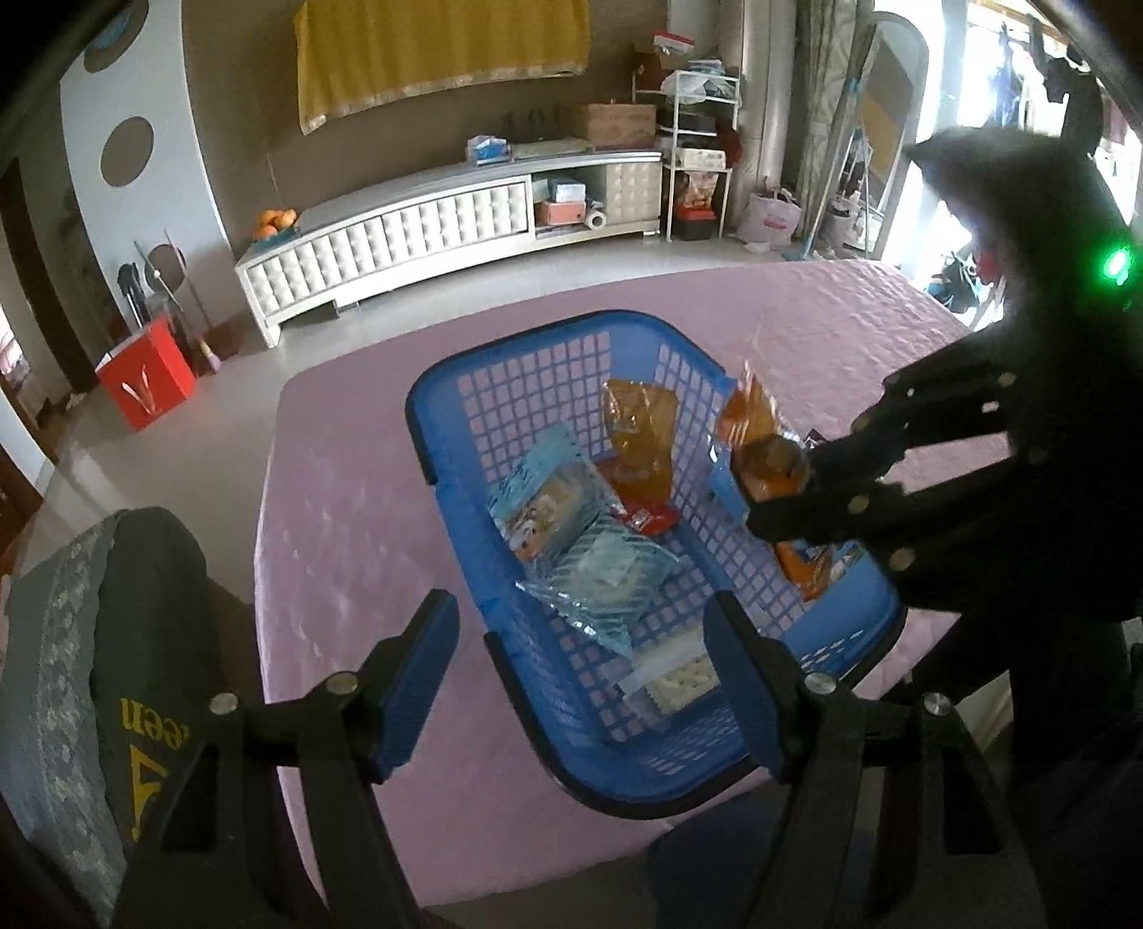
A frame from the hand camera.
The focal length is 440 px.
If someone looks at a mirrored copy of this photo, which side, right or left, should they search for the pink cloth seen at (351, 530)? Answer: right
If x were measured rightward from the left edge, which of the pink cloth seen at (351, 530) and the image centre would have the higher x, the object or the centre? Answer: the centre
